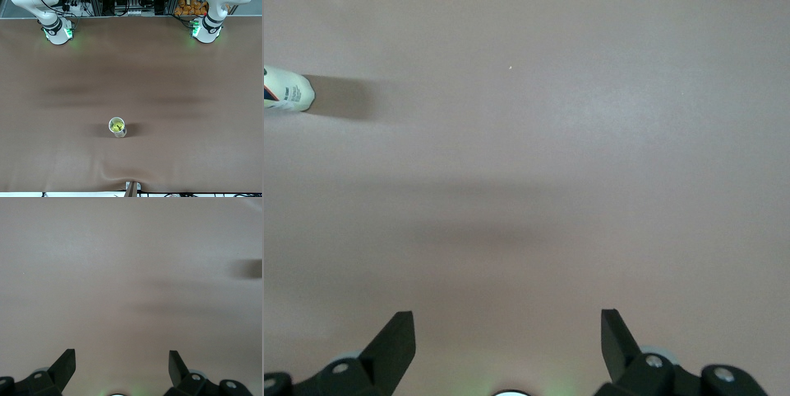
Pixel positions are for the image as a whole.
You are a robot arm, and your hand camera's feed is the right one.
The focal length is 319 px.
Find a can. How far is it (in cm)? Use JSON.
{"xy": [286, 90], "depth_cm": 55.4}
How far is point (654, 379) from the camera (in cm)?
9.5
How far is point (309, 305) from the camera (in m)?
0.713
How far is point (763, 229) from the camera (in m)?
0.591
